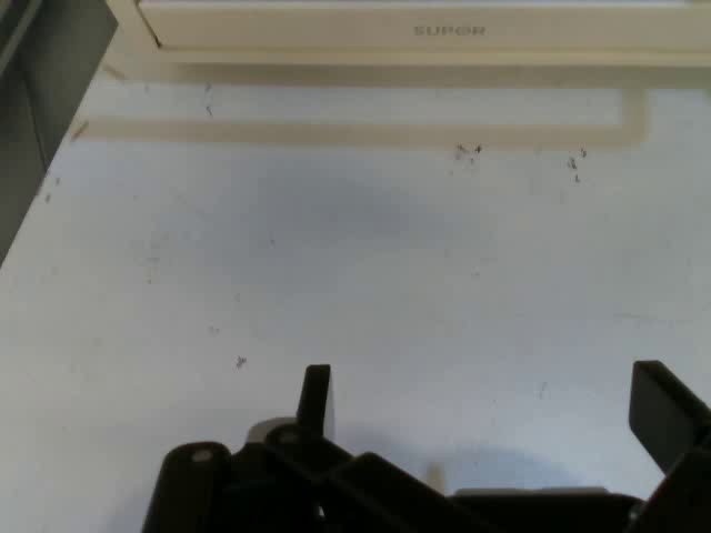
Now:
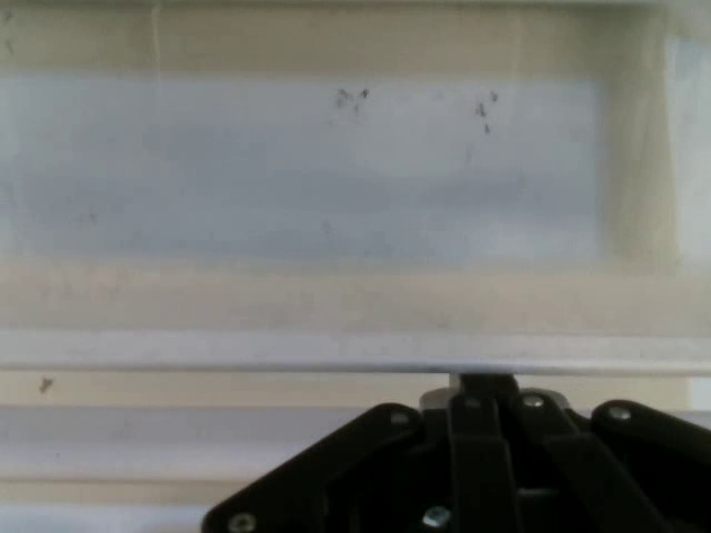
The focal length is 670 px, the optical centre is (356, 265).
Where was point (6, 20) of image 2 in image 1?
[228, 103]
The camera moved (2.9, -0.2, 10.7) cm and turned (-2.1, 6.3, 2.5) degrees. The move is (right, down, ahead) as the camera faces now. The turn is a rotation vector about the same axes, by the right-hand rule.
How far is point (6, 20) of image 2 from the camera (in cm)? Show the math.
In image 1: (228, 103)
Lens distortion: small
With the camera's turn undone = (228, 103) rotated by (2.1, -6.3, -2.5) degrees = (140, 79)
Disparity in x = 140 - 6 = 134 px
Pixels from centre = 140 - 356 = -216 px
Depth = (focal length * move right - pixels from centre * move ahead) / disparity = (670 * 2.9 - (-216) * 10.7) / 134 = (1943 - (-2311.2)) / 134 = 4254.2 / 134 = 31.7 cm
